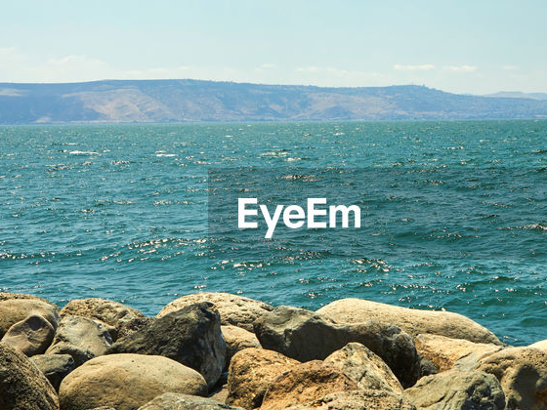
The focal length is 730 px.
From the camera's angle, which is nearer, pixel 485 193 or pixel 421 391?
pixel 421 391

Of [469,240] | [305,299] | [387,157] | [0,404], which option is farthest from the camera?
[387,157]

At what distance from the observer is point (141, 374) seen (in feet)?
29.2

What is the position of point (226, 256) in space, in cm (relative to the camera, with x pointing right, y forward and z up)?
(-163, 2714, -188)

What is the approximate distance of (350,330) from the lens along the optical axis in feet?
34.8

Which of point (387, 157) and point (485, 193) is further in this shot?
point (387, 157)

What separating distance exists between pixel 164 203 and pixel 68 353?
32.6 metres

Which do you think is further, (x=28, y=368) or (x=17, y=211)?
(x=17, y=211)

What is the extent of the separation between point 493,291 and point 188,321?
12.1 meters

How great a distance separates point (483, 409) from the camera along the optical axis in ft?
25.1

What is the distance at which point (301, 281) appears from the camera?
74.1ft

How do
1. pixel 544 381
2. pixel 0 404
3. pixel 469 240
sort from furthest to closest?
pixel 469 240, pixel 544 381, pixel 0 404

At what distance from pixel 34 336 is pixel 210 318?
2787mm

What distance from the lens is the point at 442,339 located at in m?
12.5

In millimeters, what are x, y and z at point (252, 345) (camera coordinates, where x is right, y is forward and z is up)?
(-299, 11739, -2227)

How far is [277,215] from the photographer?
3706 centimetres

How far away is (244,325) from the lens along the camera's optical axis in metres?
13.2

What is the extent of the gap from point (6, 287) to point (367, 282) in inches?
427

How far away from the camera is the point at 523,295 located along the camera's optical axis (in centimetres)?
1937

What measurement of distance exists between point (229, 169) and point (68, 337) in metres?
54.3

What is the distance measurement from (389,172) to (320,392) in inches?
1910

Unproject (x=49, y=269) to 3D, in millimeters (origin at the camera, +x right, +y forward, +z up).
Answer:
(-7394, 26168, -2209)

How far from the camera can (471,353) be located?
11.3 meters
